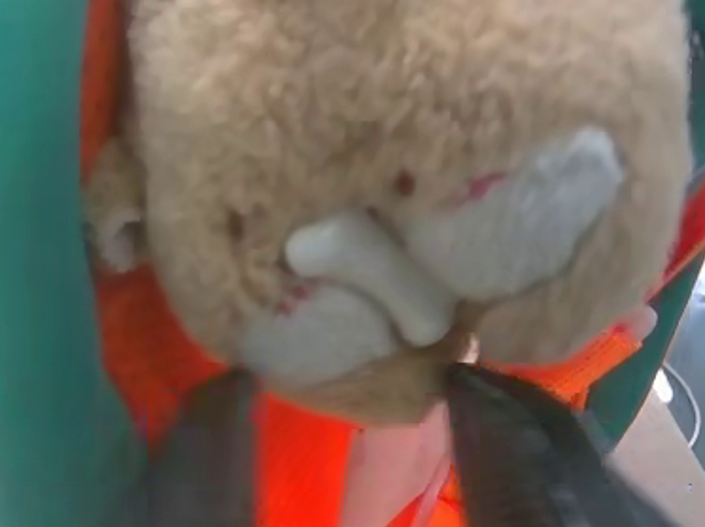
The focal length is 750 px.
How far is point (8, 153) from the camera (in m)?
0.071
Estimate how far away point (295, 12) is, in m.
0.074
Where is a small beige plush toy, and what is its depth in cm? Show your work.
Location: (401, 148)
Edge pixels: (103, 151), (688, 151)
Span in the image = 688 - 103 = 585 px
Real span ~ 6.2 cm
Depth = focal length * real span / span in the image = 750 * 6.2 / 585 = 7.9 cm
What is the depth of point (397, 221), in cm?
8.7
